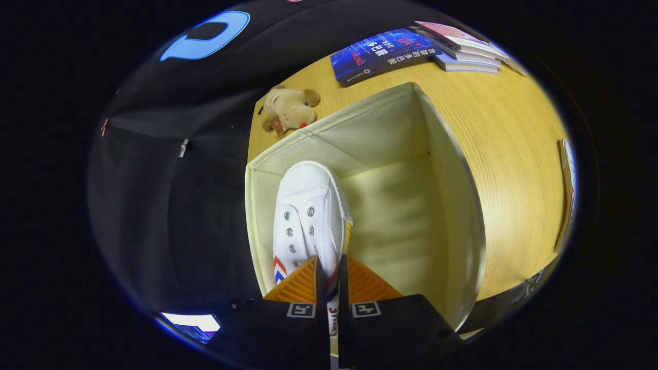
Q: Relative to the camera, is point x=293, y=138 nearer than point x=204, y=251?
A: Yes.
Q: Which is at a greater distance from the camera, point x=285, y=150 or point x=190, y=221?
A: Point x=190, y=221.
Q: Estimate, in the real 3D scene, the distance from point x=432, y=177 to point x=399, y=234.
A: 11.4 centimeters.
